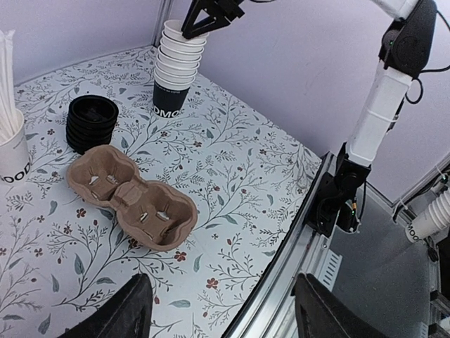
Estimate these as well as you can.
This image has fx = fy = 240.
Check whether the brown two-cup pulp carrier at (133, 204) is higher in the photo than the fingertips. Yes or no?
yes

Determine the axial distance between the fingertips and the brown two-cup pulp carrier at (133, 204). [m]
0.208 m

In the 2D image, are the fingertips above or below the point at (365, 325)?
above

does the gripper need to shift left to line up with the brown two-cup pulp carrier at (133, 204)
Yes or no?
yes

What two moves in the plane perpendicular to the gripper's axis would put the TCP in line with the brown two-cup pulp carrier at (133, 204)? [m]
0.130 m left, then 0.104 m down

